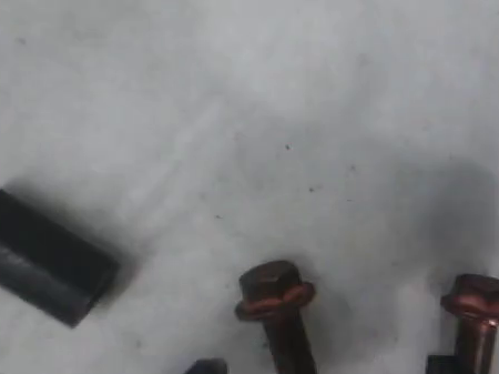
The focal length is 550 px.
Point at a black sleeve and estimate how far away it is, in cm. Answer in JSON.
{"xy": [33, 270], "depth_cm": 12.3}
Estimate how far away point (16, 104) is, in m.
0.135
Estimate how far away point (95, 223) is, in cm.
14.0
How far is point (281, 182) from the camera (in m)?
0.148
